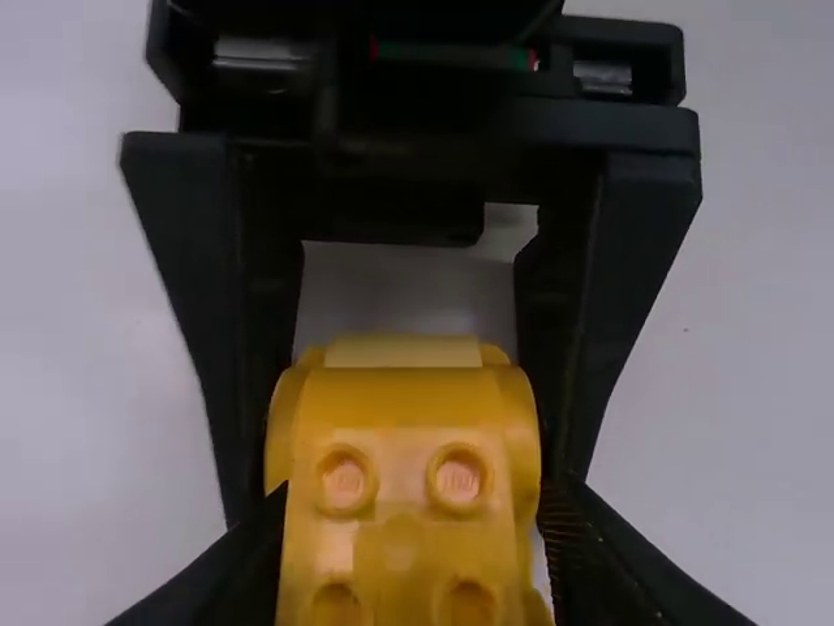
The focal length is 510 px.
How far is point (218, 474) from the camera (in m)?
0.101
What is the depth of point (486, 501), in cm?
7.7
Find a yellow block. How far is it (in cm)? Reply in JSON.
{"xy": [404, 437], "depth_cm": 8.1}
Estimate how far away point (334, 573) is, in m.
0.073
